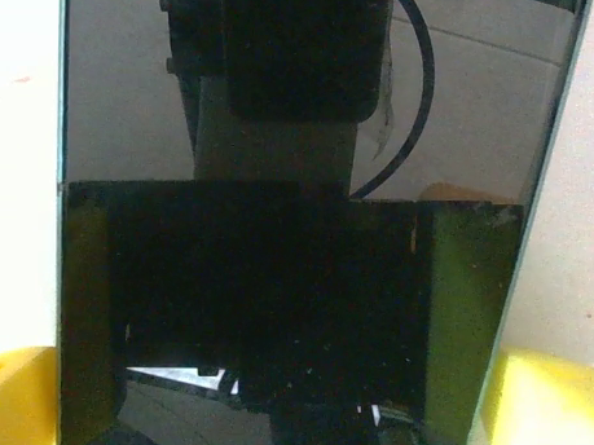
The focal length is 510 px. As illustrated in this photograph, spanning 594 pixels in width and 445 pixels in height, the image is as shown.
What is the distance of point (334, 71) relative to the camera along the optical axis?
0.072 meters

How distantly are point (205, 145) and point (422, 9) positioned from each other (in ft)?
0.122

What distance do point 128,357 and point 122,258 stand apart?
0.018 m

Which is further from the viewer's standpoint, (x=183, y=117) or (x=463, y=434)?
(x=463, y=434)

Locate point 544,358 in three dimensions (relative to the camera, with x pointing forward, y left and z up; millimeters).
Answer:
(89, -41, -23)

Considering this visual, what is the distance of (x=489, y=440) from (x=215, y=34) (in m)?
0.085

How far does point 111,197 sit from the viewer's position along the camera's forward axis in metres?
0.076

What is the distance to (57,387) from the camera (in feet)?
0.288

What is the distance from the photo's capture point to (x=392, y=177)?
7.8cm

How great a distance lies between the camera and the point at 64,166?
3.02 inches

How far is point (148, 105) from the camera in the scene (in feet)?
0.242

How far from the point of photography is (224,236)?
78 mm

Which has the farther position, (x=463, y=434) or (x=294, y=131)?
(x=463, y=434)

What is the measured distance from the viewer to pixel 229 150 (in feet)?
0.244

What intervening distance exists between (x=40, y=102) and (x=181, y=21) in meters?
0.028

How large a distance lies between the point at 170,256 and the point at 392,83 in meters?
0.042

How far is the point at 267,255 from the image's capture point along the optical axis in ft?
0.258

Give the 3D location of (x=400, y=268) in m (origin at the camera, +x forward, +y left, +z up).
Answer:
(0.081, -0.016, -0.007)

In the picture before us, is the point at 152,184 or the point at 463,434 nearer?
the point at 152,184

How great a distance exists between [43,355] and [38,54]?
5.1cm

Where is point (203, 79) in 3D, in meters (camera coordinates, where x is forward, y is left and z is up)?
(0.072, 0.014, 0.021)
